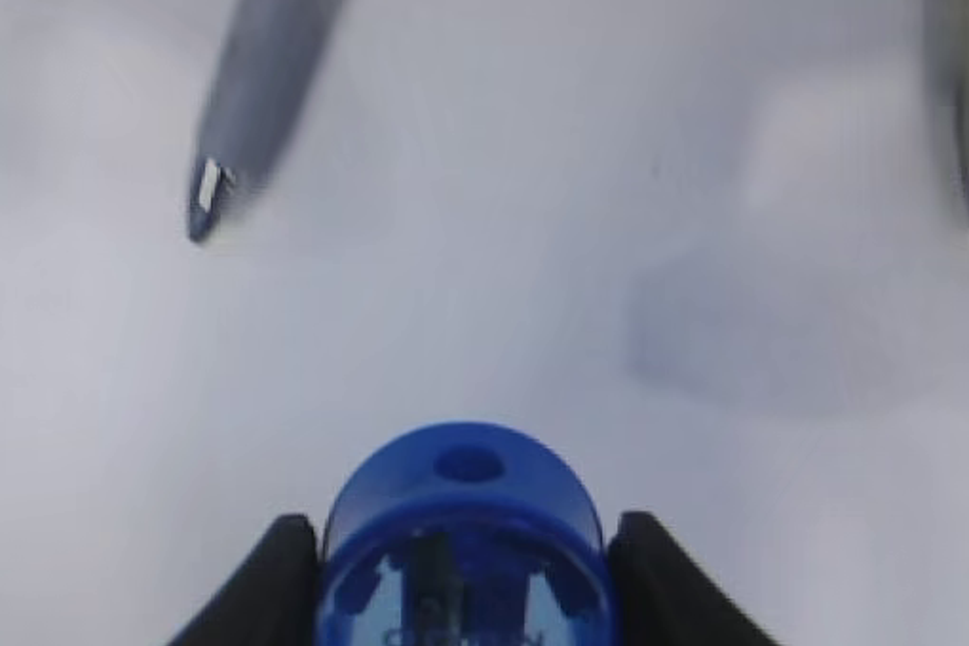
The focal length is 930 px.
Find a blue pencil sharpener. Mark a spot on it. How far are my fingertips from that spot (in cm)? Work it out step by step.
Where the fingertips would meet: pixel (457, 539), depth ≈ 12.1 cm
Blue pencil sharpener: pixel (464, 589), depth ≈ 10.3 cm
Ahead = object depth − fingertip depth = 10.3 − 12.1 = -1.8 cm
Right of the fingertips ≈ 0.1 cm
Down from the fingertips ≈ 0.2 cm
Straight-line distance = √(ahead² + right² + down²) = √((-1.8)² + 0.1² + 0.2²) = 1.8 cm
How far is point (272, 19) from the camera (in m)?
0.140
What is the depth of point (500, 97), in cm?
15.0
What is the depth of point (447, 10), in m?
0.145
